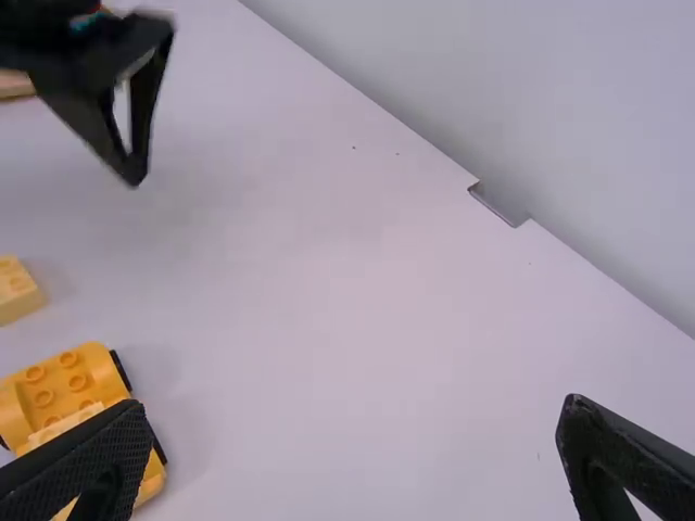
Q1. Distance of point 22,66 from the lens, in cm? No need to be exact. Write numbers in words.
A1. fifteen centimetres

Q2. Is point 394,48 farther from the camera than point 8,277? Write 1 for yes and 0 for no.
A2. 1

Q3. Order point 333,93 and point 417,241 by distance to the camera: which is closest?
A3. point 417,241

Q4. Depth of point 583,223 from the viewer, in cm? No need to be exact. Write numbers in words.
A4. forty-two centimetres

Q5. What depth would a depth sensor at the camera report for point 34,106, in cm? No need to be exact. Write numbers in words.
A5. thirty-nine centimetres

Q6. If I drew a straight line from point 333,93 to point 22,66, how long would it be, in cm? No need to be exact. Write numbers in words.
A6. forty centimetres

